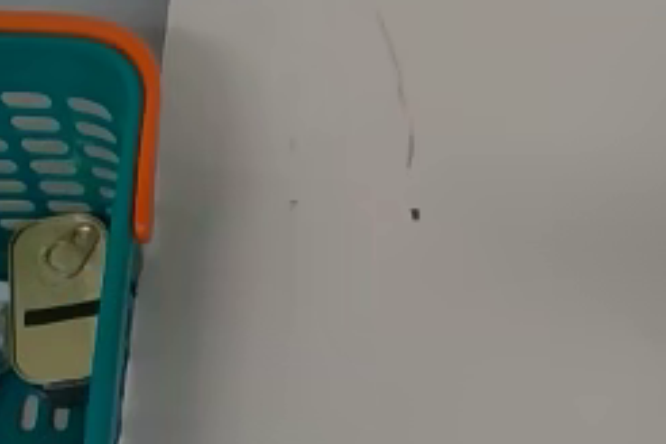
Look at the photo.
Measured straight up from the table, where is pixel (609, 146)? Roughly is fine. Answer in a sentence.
Pixel (609, 146) is 0 mm above the table.
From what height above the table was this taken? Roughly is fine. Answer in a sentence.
The lens's height over the table is 445 mm.
